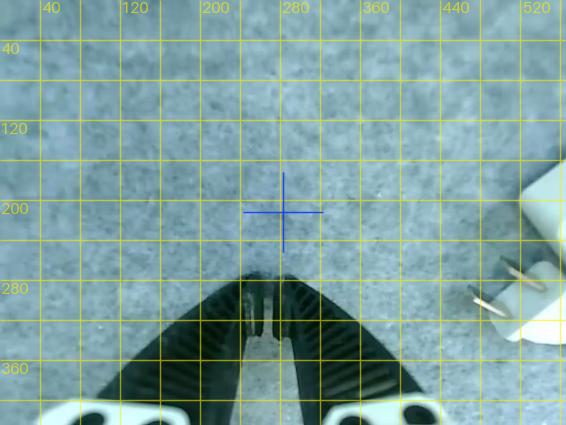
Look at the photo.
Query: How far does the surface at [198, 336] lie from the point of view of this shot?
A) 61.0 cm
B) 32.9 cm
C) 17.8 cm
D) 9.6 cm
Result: D
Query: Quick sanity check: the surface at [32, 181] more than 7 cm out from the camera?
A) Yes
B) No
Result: A
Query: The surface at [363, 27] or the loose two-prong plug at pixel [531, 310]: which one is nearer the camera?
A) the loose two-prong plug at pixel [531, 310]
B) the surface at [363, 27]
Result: B
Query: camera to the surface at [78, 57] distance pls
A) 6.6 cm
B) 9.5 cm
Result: B
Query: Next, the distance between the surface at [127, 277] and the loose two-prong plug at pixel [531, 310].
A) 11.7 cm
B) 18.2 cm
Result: A
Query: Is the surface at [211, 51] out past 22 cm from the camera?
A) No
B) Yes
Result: A
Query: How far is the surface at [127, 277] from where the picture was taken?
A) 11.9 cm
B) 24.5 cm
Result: A
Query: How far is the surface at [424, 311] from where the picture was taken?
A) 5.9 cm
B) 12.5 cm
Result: B
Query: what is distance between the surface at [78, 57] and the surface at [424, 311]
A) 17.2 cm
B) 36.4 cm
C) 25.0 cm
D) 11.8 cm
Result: D
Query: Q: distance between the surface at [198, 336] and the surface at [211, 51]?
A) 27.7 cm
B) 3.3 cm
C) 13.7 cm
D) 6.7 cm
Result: D
